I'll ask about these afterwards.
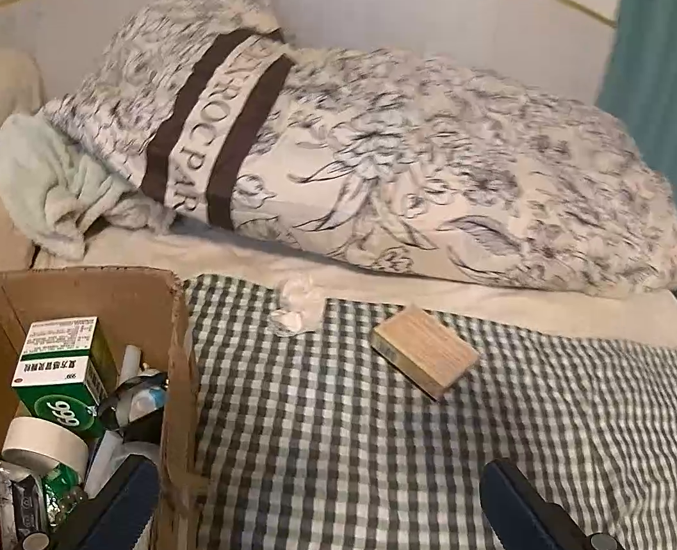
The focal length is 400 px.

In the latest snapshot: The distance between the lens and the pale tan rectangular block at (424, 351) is four hundred fifteen millimetres.
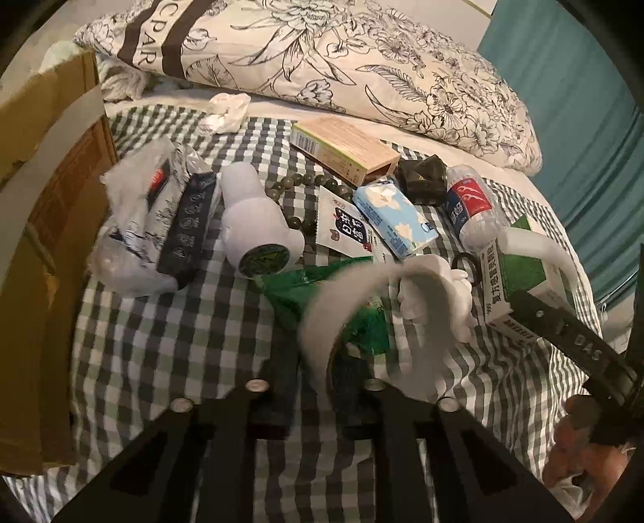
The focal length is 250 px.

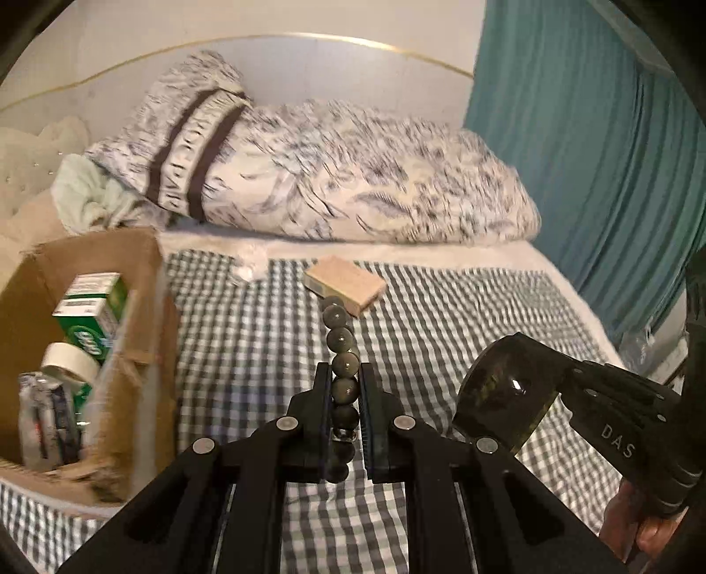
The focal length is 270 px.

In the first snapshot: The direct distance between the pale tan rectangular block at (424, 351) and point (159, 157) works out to four hundred five millimetres.
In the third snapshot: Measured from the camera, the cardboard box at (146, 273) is one hundred eighty-four millimetres away.
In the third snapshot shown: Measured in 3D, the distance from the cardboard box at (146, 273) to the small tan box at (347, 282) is two hundred seventy-two millimetres.
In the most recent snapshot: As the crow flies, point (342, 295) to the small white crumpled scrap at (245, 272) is one hundred fifty-four millimetres.
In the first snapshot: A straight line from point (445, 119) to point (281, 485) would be five hundred fifty-two millimetres long.
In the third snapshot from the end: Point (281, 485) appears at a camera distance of three hundred six millimetres.
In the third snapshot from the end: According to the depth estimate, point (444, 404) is three hundred ninety-eight millimetres from the camera.
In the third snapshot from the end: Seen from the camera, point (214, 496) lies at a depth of two hundred eighty-seven millimetres.
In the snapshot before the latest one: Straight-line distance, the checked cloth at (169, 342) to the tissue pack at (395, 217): one hundred ninety-two millimetres.
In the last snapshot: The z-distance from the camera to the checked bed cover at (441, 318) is four hundred eleven millimetres.
